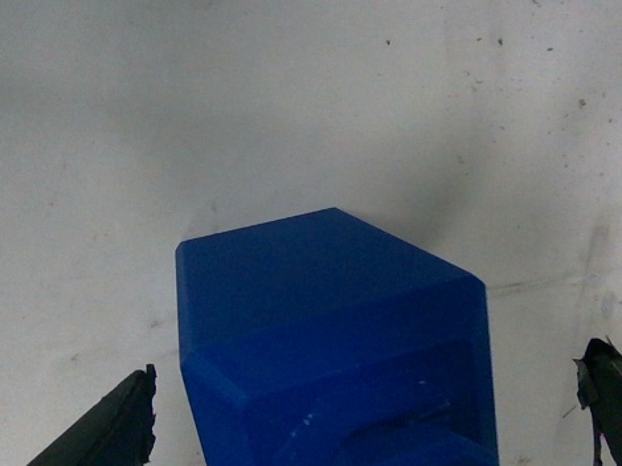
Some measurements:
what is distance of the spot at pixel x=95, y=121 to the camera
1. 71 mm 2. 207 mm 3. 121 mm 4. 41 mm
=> 3. 121 mm
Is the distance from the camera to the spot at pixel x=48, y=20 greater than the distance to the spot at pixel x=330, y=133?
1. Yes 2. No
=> 2. No
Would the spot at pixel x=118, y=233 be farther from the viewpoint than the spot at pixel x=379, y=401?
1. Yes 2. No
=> 1. Yes
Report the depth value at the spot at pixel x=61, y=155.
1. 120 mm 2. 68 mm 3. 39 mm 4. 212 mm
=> 1. 120 mm
